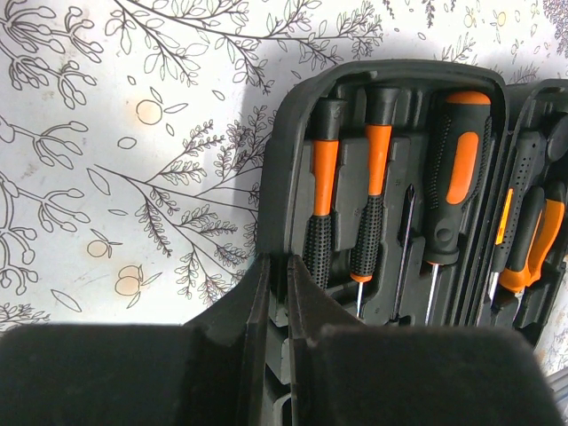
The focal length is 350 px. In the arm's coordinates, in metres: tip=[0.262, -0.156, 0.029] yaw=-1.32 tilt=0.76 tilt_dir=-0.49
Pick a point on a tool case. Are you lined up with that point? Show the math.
Tool case: pixel (288, 204)
Going straight down, the gripper lands at: (255, 244)
Error right in the image: about -0.001 m
Error up in the image: about 0.028 m
Image right, in the arm's axes = (cos(yaw), sin(yaw)) = (cos(-1.32), sin(-1.32)) = (0.248, -0.969)
Image up, in the arm's axes = (-sin(yaw), cos(yaw)) = (0.969, 0.248)
Move = error right * image right + error up * image up = -0.001 * (0.248, -0.969) + 0.028 * (0.969, 0.248) = (0.027, 0.008) m
Target = tip + move = (0.262, -0.156) + (0.027, 0.008) = (0.289, -0.148) m
Length of the move = sqrt(0.027^2 + 0.008^2) = 0.028 m
Lined up (within 0.02 m)? 0.028 >= 0.02, so no
